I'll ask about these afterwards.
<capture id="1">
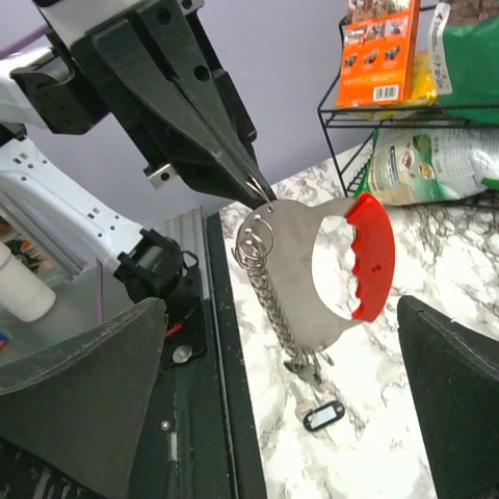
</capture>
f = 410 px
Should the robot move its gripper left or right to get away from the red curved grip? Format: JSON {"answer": "left"}
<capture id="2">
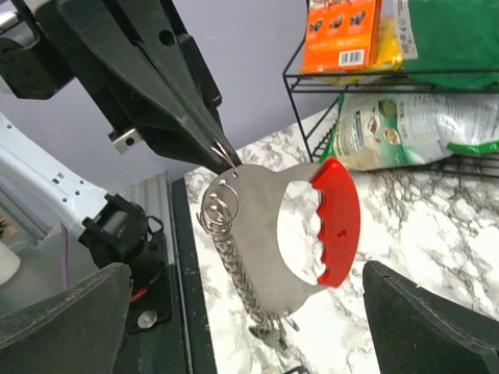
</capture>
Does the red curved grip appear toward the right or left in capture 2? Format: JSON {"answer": "right"}
